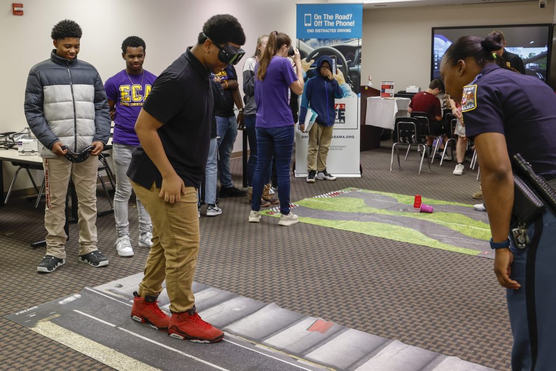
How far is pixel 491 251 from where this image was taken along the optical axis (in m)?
4.10

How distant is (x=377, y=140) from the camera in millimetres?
10156

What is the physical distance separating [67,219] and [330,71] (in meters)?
3.64

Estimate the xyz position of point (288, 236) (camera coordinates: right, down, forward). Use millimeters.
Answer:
(85, 407, 4520)

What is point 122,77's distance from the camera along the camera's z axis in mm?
3887

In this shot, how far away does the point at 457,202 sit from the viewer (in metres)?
5.75

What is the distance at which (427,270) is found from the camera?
146 inches

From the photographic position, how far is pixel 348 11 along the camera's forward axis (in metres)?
6.98

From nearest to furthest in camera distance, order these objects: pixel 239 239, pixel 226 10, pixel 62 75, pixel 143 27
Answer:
pixel 62 75 → pixel 239 239 → pixel 143 27 → pixel 226 10

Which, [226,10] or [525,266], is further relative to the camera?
[226,10]

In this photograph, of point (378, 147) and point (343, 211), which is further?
point (378, 147)

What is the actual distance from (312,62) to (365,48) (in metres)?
5.40

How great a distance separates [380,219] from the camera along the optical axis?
505 cm

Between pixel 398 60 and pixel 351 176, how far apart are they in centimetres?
540

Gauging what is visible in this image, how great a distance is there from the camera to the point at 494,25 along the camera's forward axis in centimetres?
1080

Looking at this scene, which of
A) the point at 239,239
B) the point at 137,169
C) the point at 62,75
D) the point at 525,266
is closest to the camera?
the point at 525,266

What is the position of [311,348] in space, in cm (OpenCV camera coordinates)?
(16, 75, 258)

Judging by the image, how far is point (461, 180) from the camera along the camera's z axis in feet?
23.1

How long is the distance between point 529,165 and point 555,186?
0.30 feet

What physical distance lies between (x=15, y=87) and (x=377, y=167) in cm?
475

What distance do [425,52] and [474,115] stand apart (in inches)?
410

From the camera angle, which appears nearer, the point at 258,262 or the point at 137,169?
the point at 137,169

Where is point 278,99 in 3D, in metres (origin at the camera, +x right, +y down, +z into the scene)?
(0.01, -0.70, 4.54)
